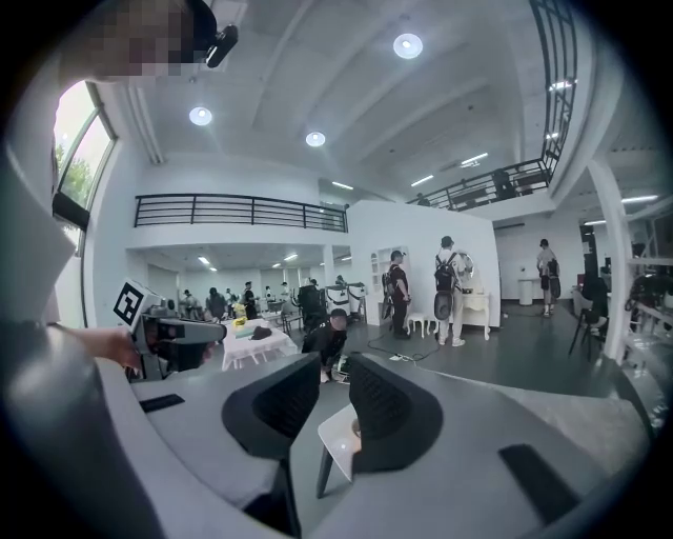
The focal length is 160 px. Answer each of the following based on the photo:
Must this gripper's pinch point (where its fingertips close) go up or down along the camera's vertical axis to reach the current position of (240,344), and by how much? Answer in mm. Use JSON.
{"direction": "down", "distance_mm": 592}

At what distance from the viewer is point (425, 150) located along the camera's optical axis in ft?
15.234

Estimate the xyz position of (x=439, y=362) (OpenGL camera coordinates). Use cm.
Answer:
(140.6, -125.7, -180.2)

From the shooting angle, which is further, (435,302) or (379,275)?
(379,275)

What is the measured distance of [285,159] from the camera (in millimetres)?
4159

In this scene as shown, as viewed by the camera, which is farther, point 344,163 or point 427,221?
point 344,163

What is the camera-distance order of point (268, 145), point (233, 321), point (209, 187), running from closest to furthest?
point (233, 321), point (209, 187), point (268, 145)

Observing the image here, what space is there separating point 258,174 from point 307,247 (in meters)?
2.548

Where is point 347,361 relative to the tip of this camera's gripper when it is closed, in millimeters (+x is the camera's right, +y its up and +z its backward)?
(127, -1061, -1711)

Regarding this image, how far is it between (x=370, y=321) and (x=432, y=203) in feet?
13.790

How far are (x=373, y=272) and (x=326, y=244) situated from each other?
1.554 m

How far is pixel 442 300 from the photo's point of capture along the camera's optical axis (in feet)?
7.255

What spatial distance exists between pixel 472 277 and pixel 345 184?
16.550 feet

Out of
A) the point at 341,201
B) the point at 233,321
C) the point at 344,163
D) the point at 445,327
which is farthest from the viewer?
the point at 341,201

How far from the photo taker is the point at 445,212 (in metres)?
2.822

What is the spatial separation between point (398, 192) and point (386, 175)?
1236 mm

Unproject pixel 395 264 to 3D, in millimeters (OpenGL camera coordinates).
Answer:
(1070, 139, -2813)

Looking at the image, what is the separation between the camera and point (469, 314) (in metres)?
2.549

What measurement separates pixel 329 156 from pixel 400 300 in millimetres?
5474

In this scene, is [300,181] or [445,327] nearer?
[445,327]

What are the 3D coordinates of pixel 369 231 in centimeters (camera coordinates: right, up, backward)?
(89.5, 116.4, -433.1)

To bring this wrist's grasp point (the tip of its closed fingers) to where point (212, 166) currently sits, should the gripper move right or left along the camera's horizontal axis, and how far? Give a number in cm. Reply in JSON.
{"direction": "left", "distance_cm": 323.3}

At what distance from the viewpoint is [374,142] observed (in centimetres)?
447.7

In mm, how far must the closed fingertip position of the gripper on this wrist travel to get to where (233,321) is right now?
1969

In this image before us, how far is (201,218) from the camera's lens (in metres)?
2.806

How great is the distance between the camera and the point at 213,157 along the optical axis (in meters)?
3.010

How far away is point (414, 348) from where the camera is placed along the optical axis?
2.315m
